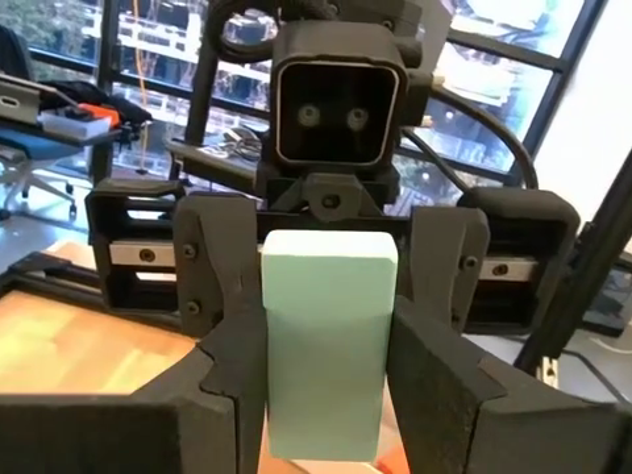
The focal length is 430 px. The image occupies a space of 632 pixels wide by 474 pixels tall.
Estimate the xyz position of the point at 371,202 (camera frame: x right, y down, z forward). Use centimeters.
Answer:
(2.3, -1.5, 18.1)

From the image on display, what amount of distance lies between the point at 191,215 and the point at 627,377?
319.3 centimetres

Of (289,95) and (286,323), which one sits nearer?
(286,323)

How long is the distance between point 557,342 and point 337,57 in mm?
562

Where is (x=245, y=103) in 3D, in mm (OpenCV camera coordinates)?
(-526, -989, 3132)

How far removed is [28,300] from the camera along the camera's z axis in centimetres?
55.5

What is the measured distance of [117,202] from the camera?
0.159 meters

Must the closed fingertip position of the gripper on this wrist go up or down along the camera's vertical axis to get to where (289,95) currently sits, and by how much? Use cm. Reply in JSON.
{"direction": "up", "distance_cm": 7.4}

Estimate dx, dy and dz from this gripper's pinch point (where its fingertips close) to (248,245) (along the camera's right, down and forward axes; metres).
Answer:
(-0.028, -0.017, 0.041)

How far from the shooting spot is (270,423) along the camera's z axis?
4.19 inches

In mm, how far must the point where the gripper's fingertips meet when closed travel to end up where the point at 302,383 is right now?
18

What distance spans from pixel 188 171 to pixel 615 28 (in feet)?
9.667

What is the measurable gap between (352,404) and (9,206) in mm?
3208

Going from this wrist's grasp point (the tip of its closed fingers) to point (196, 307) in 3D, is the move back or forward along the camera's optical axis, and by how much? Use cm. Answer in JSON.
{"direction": "forward", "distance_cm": 5.0}

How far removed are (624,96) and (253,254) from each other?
3.167 meters

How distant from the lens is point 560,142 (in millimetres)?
2993

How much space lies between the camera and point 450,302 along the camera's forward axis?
5.86 inches

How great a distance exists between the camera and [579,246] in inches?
21.32

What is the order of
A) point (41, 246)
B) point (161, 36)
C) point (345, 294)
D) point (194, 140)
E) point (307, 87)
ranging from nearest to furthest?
point (345, 294) → point (307, 87) → point (194, 140) → point (41, 246) → point (161, 36)

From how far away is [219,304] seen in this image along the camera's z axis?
161 millimetres

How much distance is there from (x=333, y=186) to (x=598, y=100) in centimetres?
322.7

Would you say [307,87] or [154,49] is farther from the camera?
[154,49]

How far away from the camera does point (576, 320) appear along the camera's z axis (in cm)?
56.1

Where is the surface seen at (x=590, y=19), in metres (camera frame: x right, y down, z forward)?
(1.769, -1.409, 2.849)

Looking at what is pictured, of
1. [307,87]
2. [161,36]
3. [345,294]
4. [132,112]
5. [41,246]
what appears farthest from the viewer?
[161,36]

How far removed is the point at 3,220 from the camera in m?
2.473

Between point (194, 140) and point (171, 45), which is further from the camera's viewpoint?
point (171, 45)
